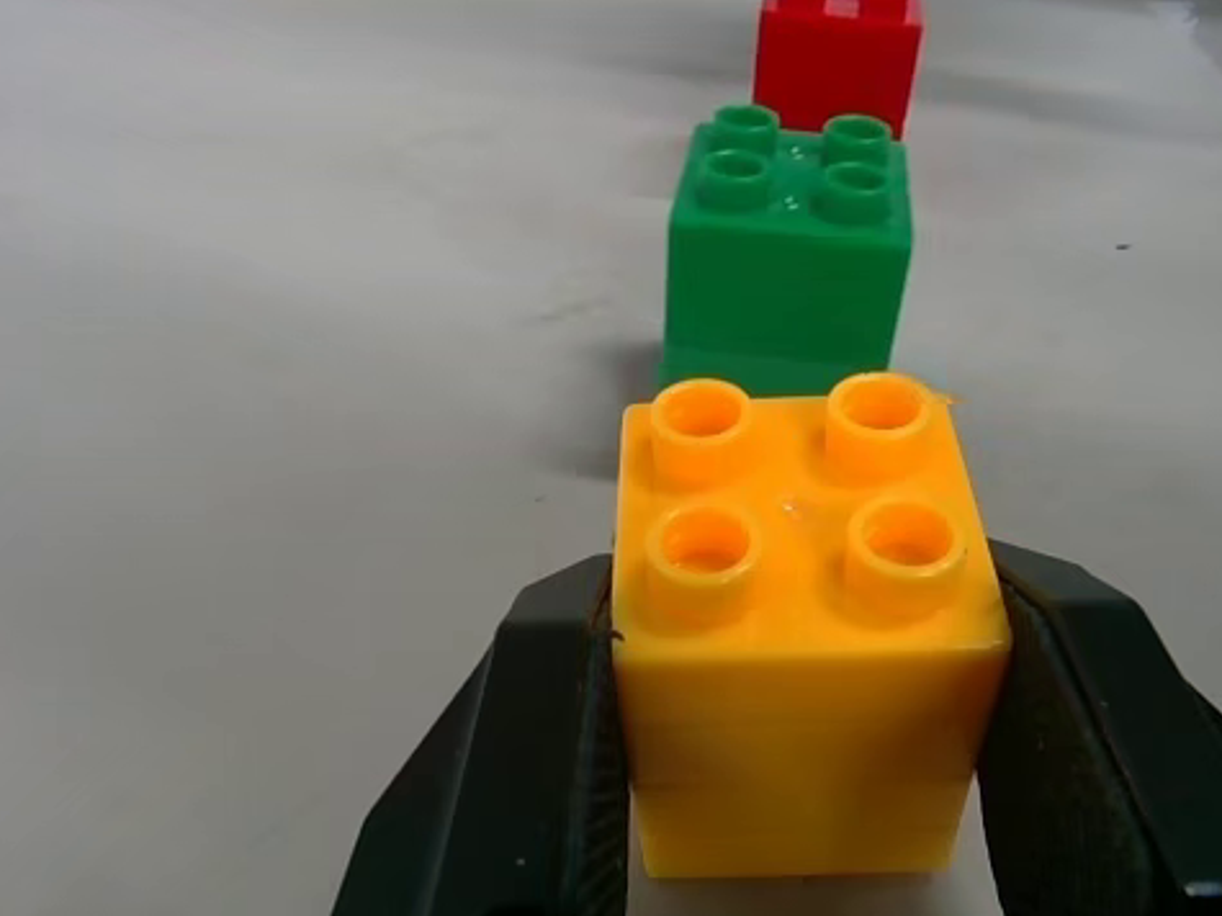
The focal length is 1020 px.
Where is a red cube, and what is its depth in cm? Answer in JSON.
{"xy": [839, 37], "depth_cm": 18.7}
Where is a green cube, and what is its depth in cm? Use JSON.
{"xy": [788, 256], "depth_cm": 12.6}
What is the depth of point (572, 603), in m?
0.08
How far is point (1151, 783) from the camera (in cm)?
6.2
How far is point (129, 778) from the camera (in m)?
0.10
